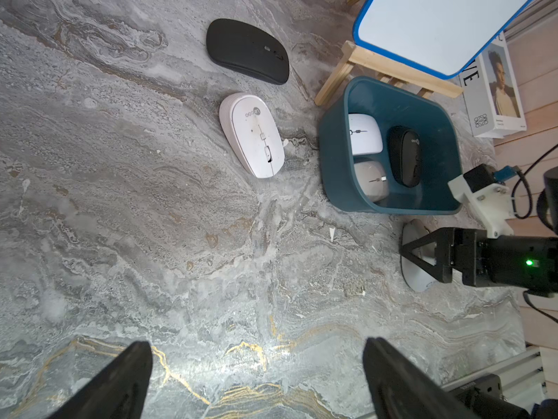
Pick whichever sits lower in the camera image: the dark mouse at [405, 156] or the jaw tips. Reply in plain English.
The jaw tips are lower in the camera image.
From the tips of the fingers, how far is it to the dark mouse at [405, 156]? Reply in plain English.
The dark mouse at [405, 156] is located 0.386 m from the end effector's fingertips.
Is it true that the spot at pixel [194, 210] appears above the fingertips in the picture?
Yes.
